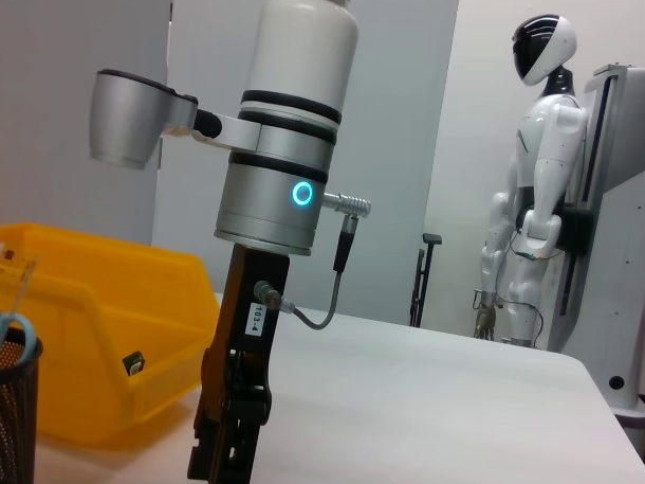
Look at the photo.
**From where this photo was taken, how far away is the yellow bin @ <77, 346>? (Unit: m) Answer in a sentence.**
As far as I can tell, the yellow bin @ <77, 346> is 0.43 metres from the camera.

